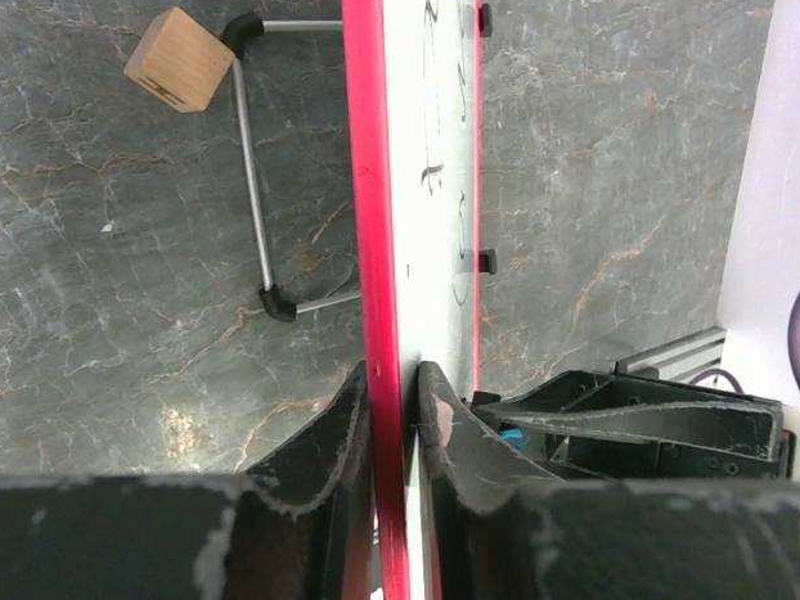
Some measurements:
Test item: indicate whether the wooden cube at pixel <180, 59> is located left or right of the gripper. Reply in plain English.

Left.

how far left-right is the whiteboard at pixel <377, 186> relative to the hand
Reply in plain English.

3mm to the left, more or less.

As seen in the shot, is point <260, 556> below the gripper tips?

Yes.

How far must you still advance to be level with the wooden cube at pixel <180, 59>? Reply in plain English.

146mm ahead.

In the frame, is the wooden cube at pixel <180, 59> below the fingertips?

No.

